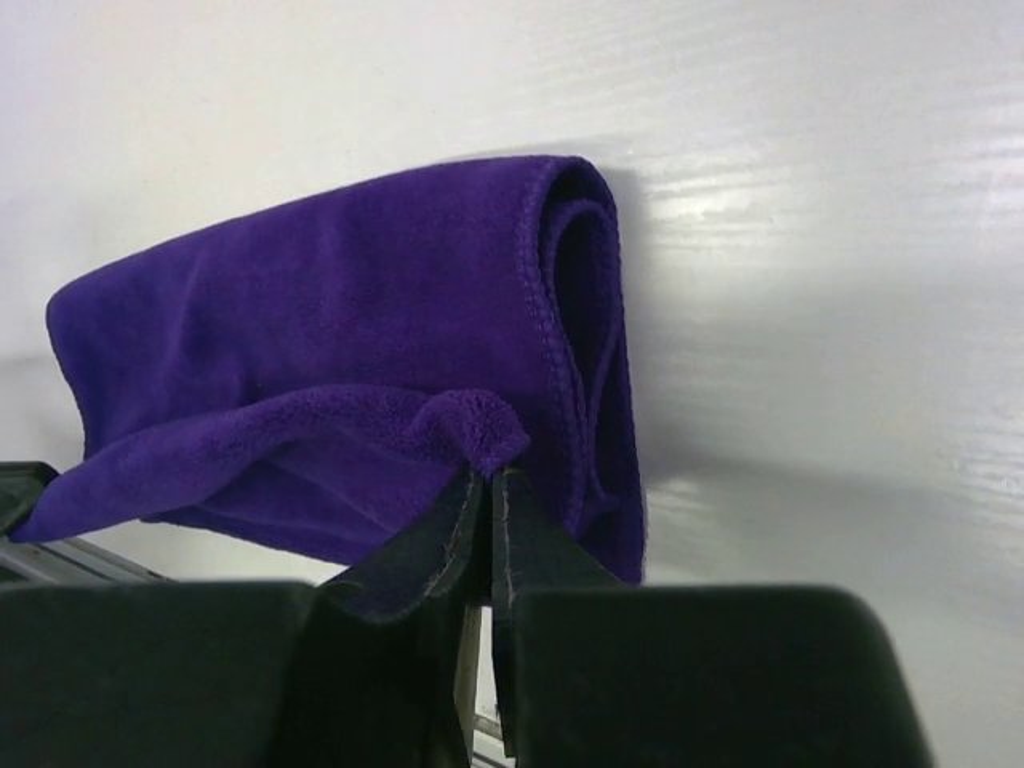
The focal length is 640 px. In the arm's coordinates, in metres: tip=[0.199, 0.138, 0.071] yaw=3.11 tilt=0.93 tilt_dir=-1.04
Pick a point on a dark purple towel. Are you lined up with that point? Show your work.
Dark purple towel: at (285, 375)
Going straight down, the gripper lands at: (591, 435)
Offset right in the image ≈ -0.099 m
Offset up in the image ≈ 0.016 m
Image right, in the arm's axes = (cos(yaw), sin(yaw)) = (cos(3.11), sin(3.11)) = (-1.000, 0.032)
Image up, in the arm's axes = (-sin(yaw), cos(yaw)) = (-0.032, -1.000)
Move = offset right × image right + offset up × image up = -0.099 × (-1.000, 0.032) + 0.016 × (-0.032, -1.000) = (0.098, -0.019) m
New position = tip + move = (0.199, 0.138) + (0.098, -0.019) = (0.297, 0.119) m
Length of the move = √(0.098² + (-0.019)²) = 0.100 m
Lined up (within 0.02 m)? 0.100 ≥ 0.02, so no
